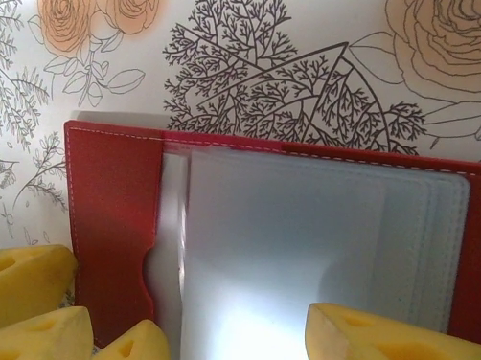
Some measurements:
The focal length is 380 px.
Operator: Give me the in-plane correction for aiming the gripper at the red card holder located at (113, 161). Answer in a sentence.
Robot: Pointing the fingers straight at the red card holder calls for a shift of 33 mm to the left and 14 mm up.
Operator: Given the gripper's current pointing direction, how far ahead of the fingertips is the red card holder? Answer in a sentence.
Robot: The forward offset of the red card holder from the gripper's fingertips along the gripper's axis is 71 mm.
